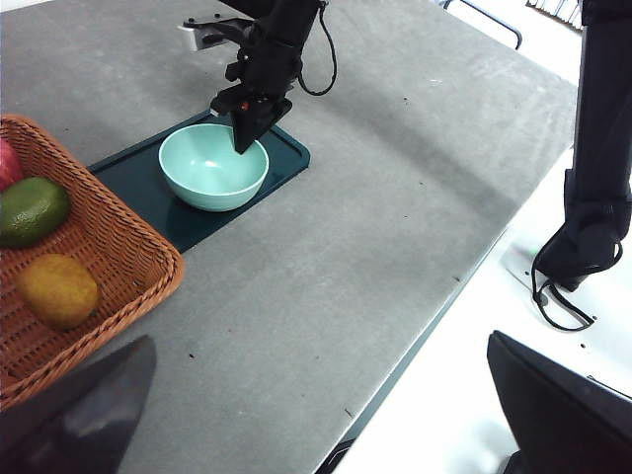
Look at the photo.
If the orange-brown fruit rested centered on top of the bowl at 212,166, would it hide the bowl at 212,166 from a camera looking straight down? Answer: no
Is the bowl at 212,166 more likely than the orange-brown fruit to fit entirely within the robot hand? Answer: no
